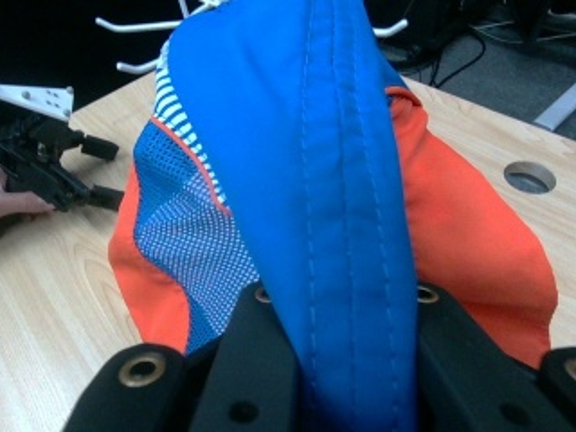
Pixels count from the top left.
Guess how far the surface at (445, 63) is from the lens. Measure in cm. Round it. Answer: 167cm
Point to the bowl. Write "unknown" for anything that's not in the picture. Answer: unknown
How far off is the surface at (78, 45) from whoever took this picture? Measure in cm. Round it. Answer: 117cm
Do you have the blue fabric in sight? Answer yes or no. Answer: yes
